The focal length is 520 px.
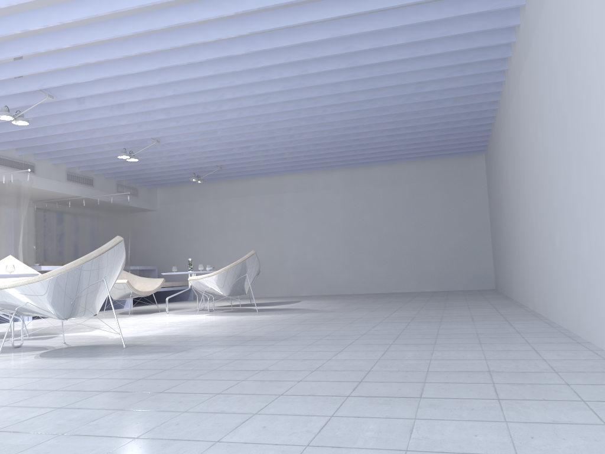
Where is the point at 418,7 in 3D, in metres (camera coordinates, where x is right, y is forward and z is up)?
(0.96, 4.32, 1.81)

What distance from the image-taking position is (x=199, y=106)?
6.41m

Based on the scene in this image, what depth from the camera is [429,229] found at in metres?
10.1

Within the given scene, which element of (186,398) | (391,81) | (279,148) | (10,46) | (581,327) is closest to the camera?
(186,398)

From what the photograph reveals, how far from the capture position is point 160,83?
212 inches

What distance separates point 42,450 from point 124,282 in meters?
5.56

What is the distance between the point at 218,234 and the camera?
445 inches

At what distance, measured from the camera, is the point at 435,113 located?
6985 mm

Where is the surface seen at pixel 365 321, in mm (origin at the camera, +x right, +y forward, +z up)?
(552, 4597, -827)

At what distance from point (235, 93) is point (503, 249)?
14.1 feet

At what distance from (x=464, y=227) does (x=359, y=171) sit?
231 centimetres

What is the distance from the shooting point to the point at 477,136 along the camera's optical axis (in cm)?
850

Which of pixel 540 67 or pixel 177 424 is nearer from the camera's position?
pixel 177 424

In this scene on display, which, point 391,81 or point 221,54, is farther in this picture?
point 391,81

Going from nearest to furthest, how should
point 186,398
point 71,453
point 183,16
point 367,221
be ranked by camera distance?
point 71,453 → point 186,398 → point 183,16 → point 367,221

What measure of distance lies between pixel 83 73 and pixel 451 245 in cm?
713

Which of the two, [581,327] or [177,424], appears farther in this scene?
[581,327]

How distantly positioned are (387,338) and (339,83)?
137 inches

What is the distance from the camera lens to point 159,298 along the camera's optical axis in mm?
11121

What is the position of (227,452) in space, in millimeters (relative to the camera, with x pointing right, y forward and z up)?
(-189, 1314, -565)

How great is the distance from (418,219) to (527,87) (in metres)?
5.93

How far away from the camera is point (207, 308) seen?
760 cm

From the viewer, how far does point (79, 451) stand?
137 centimetres
